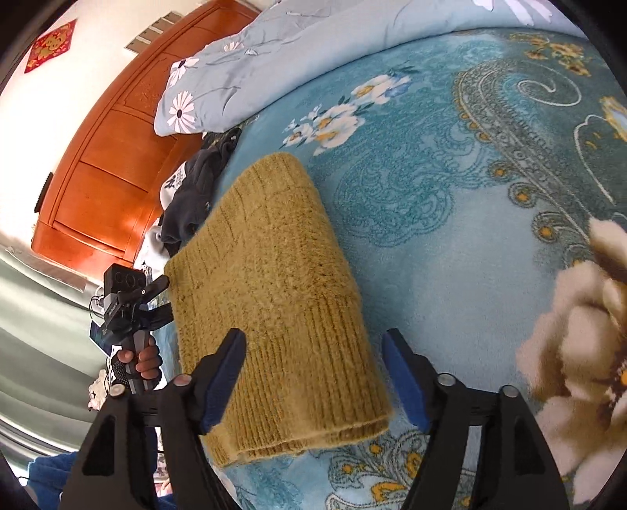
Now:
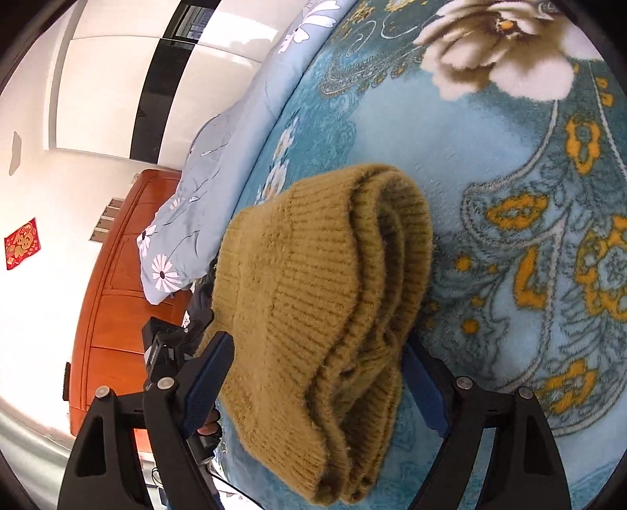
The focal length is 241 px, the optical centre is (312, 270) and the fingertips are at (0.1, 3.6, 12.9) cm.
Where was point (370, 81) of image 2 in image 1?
[515, 178]
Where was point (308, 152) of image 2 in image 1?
[388, 151]
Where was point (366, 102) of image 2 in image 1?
[486, 201]
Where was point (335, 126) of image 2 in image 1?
[435, 171]
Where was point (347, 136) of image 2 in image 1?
[433, 210]
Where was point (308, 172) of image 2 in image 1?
[368, 179]
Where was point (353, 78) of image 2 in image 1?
[502, 136]
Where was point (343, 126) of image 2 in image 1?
[442, 186]
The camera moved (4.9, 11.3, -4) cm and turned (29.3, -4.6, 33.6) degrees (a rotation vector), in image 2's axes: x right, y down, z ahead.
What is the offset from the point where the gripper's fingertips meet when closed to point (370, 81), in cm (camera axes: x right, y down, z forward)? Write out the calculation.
Match in image 1: (515, 178)
Lens distortion: too large to triangulate
Estimated depth ~ 17.5 cm
Right of the camera ~ 5.7 cm
Down from the camera ~ -18.3 cm
Offset = (right, down, depth) - fingertips = (5.7, -18.3, 17.5) - (0.1, 3.6, 12.9) = (5.6, -21.9, 4.6) cm
Between the fingers? no
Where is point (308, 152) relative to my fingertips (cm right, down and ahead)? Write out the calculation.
Match in image 1: (388, 151)
Lens distortion: significant, but it mostly cancels in the depth
With the camera's turn undone = (388, 151) rotated by (-29.3, 4.6, -33.6) degrees = (360, 252)
Shift in y = 252 - 152 = 100 px
Pixels from centre = 252 - 270 = -18 px
Depth = (focal length * move down - pixels from centre * move ahead) / shift = (241 * 11.3 - (-18) * (-4)) / 100 = (2723.3 - 72) / 100 = 2651.3 / 100 = 26.5 cm
Right of the camera ~ -0.4 cm
Down from the camera ~ -14.1 cm
Offset = (right, down, depth) - fingertips = (-0.4, -14.1, 26.5) - (0.1, 3.6, 12.9) = (-0.5, -17.7, 13.6) cm
Between the fingers? no
